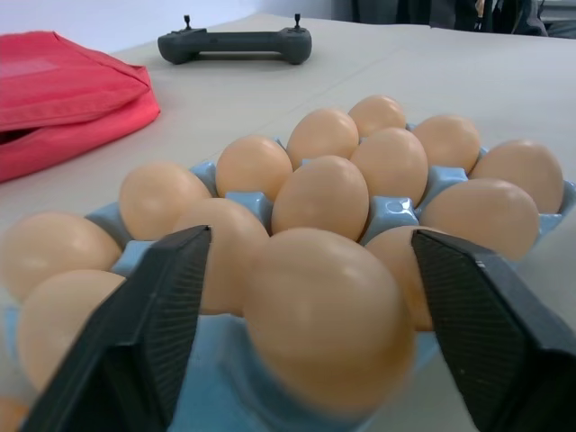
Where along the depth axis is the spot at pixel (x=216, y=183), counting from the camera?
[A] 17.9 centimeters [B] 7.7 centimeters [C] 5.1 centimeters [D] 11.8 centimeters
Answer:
[A] 17.9 centimeters
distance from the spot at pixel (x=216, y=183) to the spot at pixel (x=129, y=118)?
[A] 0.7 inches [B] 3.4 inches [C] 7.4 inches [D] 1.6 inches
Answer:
[C] 7.4 inches
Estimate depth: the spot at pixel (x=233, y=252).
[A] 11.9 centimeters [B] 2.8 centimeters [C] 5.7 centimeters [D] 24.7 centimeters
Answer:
[A] 11.9 centimeters
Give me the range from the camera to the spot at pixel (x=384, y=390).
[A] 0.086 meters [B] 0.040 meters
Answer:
[A] 0.086 meters
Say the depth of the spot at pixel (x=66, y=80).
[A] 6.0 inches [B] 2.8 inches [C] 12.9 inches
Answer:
[C] 12.9 inches
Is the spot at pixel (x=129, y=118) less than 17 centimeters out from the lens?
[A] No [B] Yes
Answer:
[A] No
